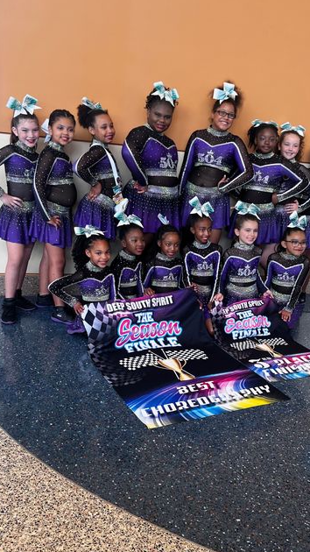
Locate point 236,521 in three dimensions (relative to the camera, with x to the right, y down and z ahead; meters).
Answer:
(0.25, 0.74, 1.36)

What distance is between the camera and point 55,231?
2703 mm

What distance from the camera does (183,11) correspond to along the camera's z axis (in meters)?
2.91

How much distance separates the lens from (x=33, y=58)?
2724mm

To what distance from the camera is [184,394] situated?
6.55 feet

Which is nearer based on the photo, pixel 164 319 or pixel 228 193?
pixel 164 319

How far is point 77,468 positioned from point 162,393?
1.85ft

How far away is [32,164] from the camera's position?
266cm

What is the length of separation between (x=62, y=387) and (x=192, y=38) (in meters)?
2.29

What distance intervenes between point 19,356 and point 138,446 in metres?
0.89

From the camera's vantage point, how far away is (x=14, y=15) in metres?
2.66

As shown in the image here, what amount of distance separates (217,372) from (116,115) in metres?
1.73

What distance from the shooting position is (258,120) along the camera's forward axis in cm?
313

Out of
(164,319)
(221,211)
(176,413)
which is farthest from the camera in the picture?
(221,211)

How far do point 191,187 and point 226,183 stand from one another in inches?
8.9

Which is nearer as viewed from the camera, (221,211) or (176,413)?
(176,413)

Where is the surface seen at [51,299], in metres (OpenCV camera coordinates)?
(-0.67, 0.15, 2.98)

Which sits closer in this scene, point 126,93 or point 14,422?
point 14,422

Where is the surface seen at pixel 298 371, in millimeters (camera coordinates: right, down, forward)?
(729, 489, 2323)

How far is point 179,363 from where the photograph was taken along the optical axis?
7.43 ft

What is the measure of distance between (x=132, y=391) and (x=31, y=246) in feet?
4.19

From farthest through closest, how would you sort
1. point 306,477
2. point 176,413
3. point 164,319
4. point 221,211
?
point 221,211, point 164,319, point 176,413, point 306,477

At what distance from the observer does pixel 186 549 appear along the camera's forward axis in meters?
1.23
